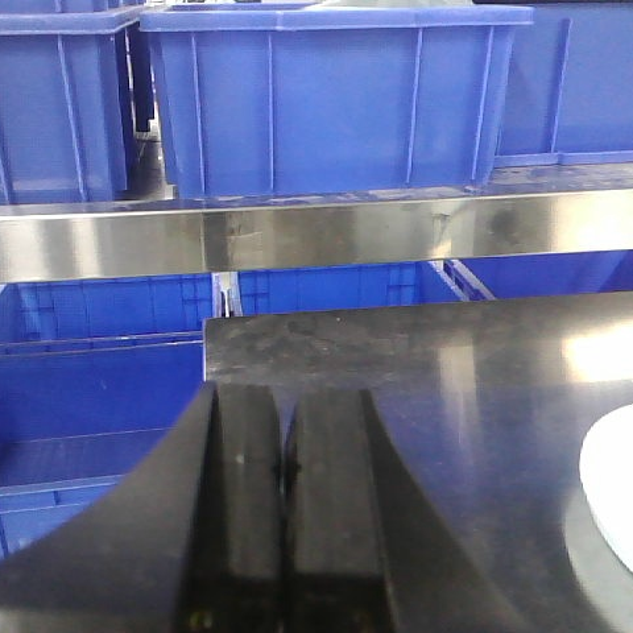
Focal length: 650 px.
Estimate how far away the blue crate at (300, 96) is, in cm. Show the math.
Real span ≈ 32.9 cm
Opposite edges: (158, 101), (504, 90)
Span in the image = √((504 - 158)² + (101 - 90)²) = 346 px
Depth = focal length · real span / span in the image = 650 · 32.9 / 346 = 61.8 cm
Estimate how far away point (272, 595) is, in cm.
7.6
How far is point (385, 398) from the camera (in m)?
0.475
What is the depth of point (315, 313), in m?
0.595
